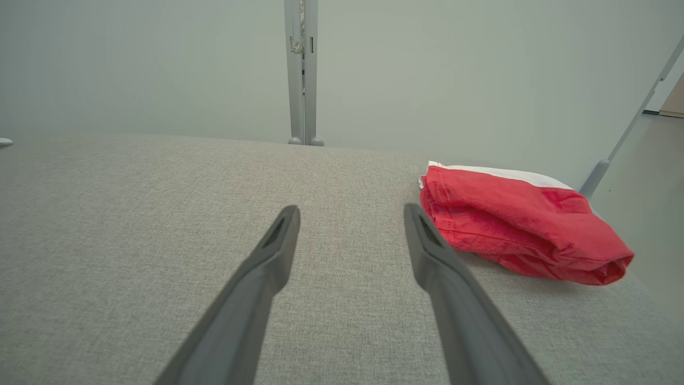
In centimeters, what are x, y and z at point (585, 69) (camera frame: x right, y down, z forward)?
(56.7, -28.2, 58.8)

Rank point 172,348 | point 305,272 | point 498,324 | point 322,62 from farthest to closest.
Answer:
point 322,62
point 305,272
point 172,348
point 498,324

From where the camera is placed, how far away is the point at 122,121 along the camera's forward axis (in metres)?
0.674

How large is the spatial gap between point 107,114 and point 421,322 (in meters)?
0.865

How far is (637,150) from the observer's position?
67.8cm

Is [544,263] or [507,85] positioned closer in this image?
[544,263]

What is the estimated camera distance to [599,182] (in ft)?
2.405

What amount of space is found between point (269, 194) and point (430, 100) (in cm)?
50.1

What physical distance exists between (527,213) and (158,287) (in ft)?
0.957

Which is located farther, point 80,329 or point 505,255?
point 505,255

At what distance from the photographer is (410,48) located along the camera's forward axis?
1.887 feet

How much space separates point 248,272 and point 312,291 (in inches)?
5.49

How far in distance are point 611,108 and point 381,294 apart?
2.694 ft

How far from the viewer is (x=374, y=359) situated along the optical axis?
0.552 feet

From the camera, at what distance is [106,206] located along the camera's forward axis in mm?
268

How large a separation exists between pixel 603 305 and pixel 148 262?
0.386 metres

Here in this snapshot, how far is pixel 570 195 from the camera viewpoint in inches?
10.33

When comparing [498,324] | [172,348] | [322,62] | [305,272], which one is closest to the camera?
[498,324]

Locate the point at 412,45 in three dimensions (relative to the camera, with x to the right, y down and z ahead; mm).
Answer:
(155, -318, 573)

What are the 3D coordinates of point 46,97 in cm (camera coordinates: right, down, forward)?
(-75.6, -24.2, 63.5)

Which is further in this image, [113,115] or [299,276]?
[113,115]

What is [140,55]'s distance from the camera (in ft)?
1.923

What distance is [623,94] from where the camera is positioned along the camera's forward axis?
2.005 ft
